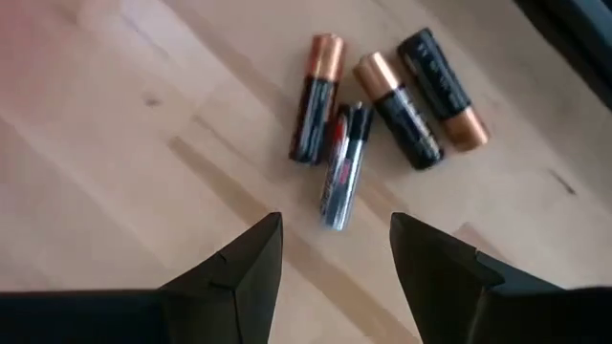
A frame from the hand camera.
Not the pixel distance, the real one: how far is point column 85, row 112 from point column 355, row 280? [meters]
Roughly 0.139 meters.
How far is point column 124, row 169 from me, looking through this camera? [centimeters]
Estimated at 13.7 centimeters.
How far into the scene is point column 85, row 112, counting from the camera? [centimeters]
13.3 centimeters from the camera.
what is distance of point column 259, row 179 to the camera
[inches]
I'd estimate 5.2 inches.
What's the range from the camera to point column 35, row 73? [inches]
I'd say 5.2 inches.
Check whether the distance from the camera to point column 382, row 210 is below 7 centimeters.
no
